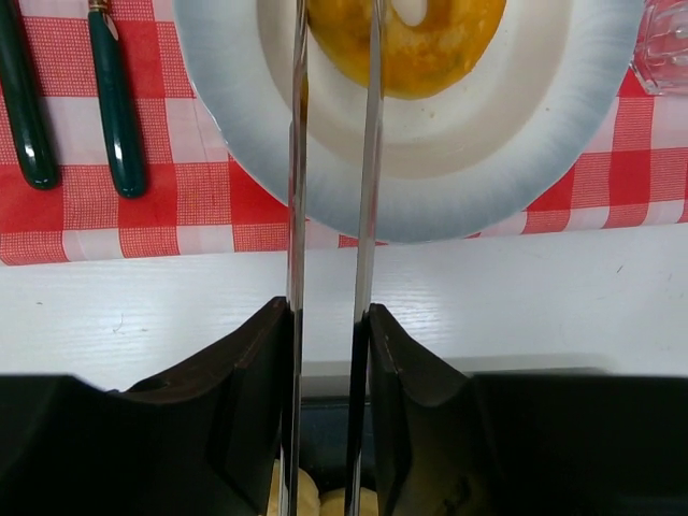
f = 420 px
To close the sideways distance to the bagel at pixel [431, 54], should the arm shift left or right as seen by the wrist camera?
Right
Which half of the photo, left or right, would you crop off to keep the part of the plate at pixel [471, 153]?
Left
